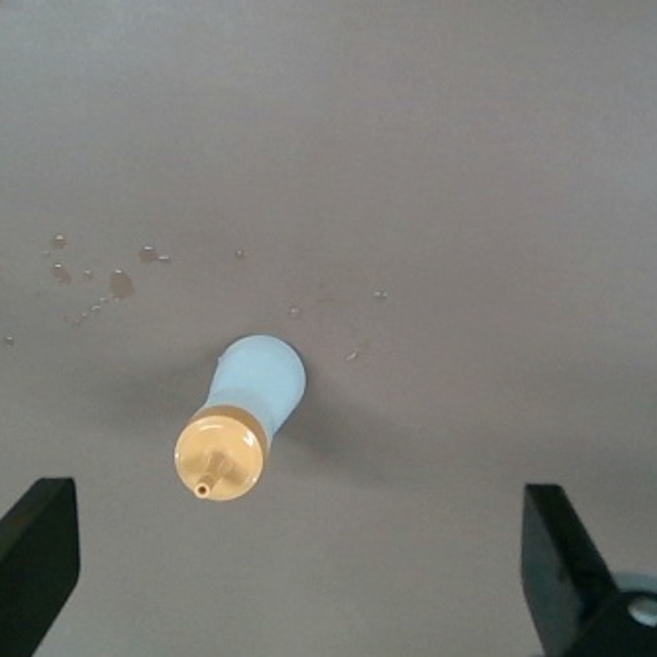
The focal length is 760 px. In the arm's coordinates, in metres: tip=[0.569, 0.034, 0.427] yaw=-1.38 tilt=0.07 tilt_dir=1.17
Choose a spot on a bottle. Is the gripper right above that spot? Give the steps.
Bottle: pixel (257, 385)
Where the gripper would land: (368, 256)
Offset right in the picture ≈ -0.074 m
Offset up in the picture ≈ -0.077 m
Picture right, in the arm's axes = (cos(yaw), sin(yaw)) = (cos(-1.38), sin(-1.38)) = (0.190, -0.982)
Picture up, in the arm's axes = (-sin(yaw), cos(yaw)) = (0.982, 0.190)
Move = offset right × picture right + offset up × picture up = -0.074 × (0.190, -0.982) + (-0.077) × (0.982, 0.190) = (-0.090, 0.058) m
Target = tip + move = (0.569, 0.034) + (-0.090, 0.058) = (0.479, 0.092) m
Distance to move = √((-0.090)² + 0.058²) = 0.107 m
Lined up (within 0.02 m)? 0.107 ≥ 0.02, so no
